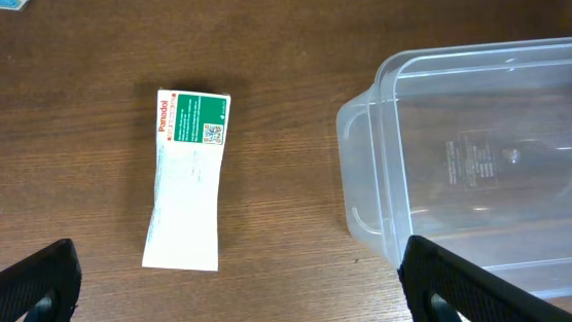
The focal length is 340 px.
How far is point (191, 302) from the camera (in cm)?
24.9
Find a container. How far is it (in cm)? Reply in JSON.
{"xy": [454, 132], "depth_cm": 27.6}
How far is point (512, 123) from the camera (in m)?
0.280
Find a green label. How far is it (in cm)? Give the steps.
Location: (200, 110)
Opposite edges: (176, 117), (225, 121)
Size in pixels = sqrt((225 - 176)^2 + (121 - 117)^2) = 49 px
Physical size: about 3.4 cm
Depth = focal length * physical size / size in pixels = 340 * 3.4 / 49 = 23.6 cm
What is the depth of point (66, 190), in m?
0.249
